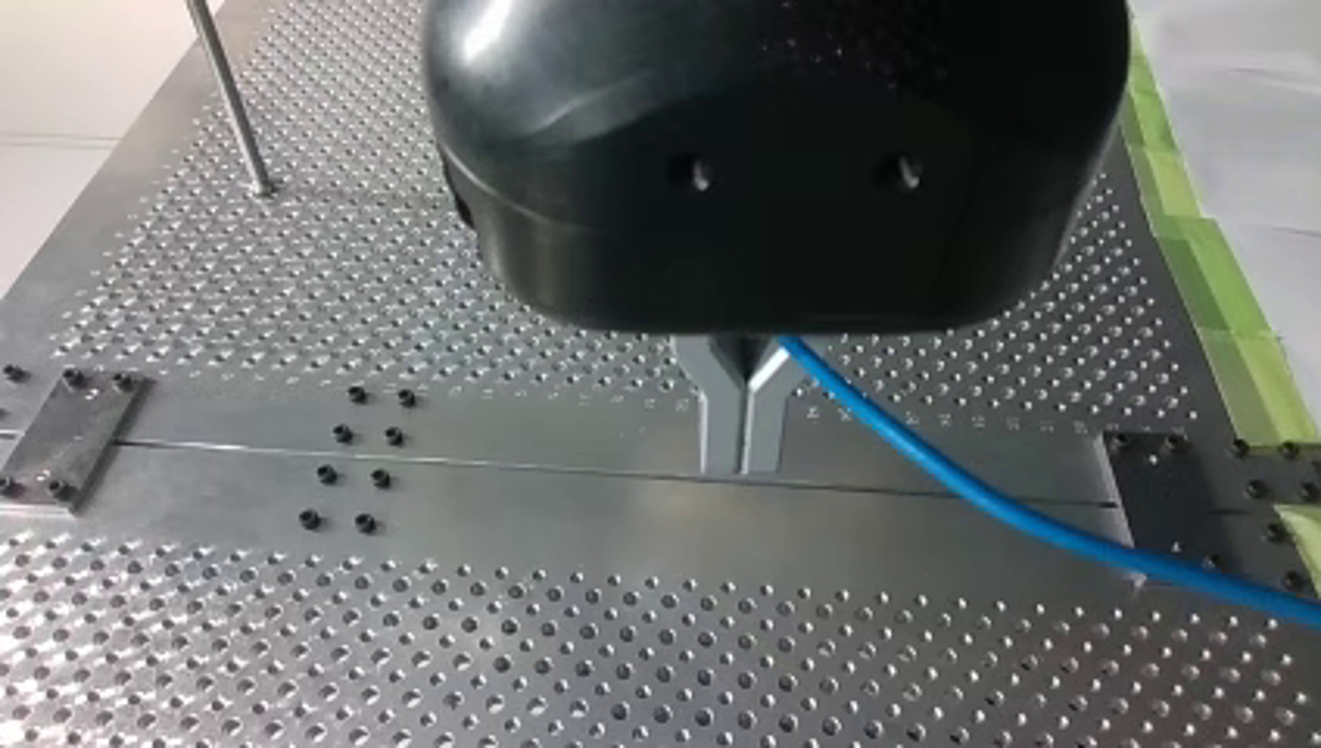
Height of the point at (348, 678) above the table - 0 centimeters
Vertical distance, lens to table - 44 centimeters
